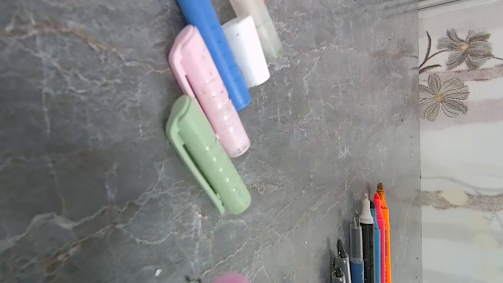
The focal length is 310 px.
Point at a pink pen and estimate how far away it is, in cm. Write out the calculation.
Location: (194, 70)
Opposite edges: (177, 34), (235, 156)
Apparent size = √((235 - 177)² + (156 - 34)²) = 135 px
Actual size ≈ 5.5 cm
Depth = focal length × actual size / apparent size = 310 × 5.5 / 135 = 12.6 cm
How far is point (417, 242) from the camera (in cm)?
57.1
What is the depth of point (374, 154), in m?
0.355
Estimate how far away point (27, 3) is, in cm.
8.6
